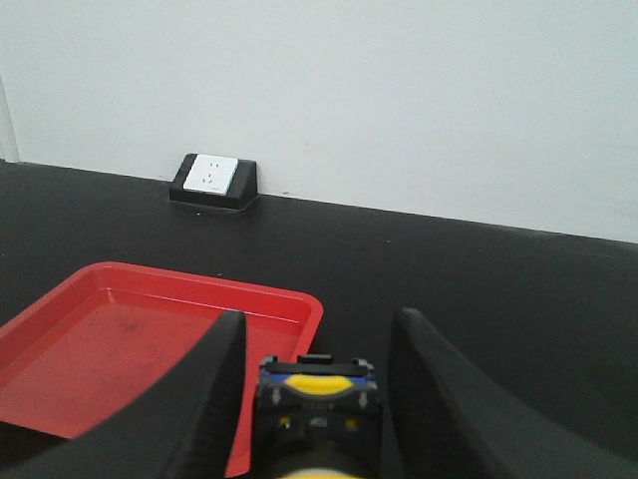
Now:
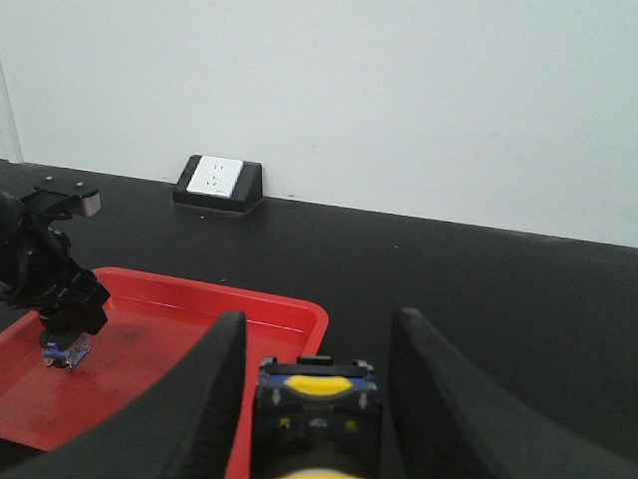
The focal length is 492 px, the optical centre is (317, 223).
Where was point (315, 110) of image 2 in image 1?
[309, 109]
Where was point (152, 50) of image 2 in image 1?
[148, 50]
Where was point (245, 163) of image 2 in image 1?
[240, 161]
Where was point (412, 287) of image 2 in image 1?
[403, 280]
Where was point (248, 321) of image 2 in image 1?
[245, 316]
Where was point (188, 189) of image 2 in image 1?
[185, 186]
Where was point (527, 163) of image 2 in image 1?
[515, 159]
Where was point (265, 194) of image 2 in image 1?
[260, 191]
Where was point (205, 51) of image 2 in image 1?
[201, 51]
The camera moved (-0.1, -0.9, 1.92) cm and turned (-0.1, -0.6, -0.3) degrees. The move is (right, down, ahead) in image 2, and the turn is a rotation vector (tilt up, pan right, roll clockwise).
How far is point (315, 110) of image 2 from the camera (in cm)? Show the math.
In image 1: (309, 109)
Lens distortion: small
With the camera's turn undone = (309, 109) rotated by (0.1, 0.6, 0.3) degrees = (315, 108)
Disparity in y = 108 - 110 = -2 px, too small to triangulate
Depth by eye ~ 87.9 cm
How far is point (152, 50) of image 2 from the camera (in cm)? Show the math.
In image 1: (148, 50)
Lens distortion: small
With the camera's turn undone = (148, 50) rotated by (0.1, 0.6, 0.3) degrees = (155, 49)
Disparity in x = 155 - 152 = 3 px, too small to triangulate
Depth by eye ~ 91.3 cm
